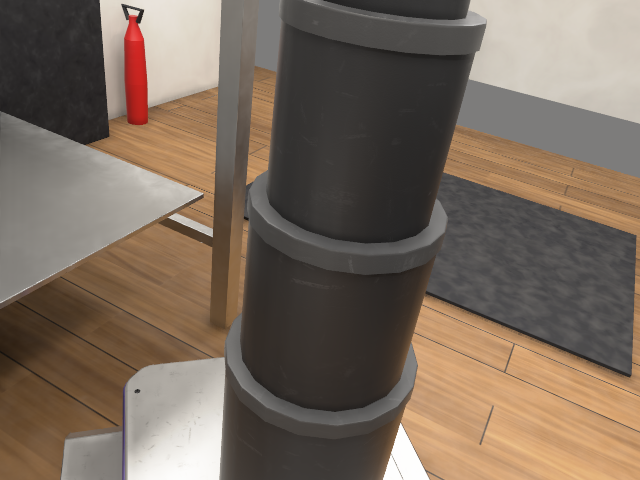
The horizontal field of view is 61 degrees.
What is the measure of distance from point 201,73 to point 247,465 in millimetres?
2668

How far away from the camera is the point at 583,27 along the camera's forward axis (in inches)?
137.29

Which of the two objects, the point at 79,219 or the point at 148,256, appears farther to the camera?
the point at 148,256

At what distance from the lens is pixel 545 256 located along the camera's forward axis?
1.869 meters

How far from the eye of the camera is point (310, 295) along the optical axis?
14.57 inches

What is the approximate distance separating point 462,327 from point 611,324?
0.463 m

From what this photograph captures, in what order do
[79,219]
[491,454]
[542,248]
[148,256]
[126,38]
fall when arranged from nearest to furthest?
[79,219], [491,454], [148,256], [542,248], [126,38]

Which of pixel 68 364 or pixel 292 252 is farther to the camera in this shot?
pixel 68 364

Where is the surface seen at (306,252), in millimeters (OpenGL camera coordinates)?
(-9, -8, -353)

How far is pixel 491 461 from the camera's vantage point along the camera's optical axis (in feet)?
3.733

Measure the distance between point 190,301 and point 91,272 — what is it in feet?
0.973

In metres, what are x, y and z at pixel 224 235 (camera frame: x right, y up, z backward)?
(-0.217, 0.010, -1.227)

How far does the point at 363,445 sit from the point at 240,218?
0.847 meters

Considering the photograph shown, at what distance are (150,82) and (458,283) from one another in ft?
5.730

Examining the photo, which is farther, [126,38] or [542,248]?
[126,38]

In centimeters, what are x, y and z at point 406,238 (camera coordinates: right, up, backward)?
(5.9, 0.1, -36.9)

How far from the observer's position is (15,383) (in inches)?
44.93

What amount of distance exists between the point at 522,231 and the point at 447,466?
44.51 inches

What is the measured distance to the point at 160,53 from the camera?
8.322 feet

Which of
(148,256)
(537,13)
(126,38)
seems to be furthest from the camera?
(537,13)

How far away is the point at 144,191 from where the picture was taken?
115.2 centimetres

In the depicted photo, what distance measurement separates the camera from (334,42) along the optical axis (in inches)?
11.74

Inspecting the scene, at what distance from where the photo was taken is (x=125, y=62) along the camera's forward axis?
2269mm
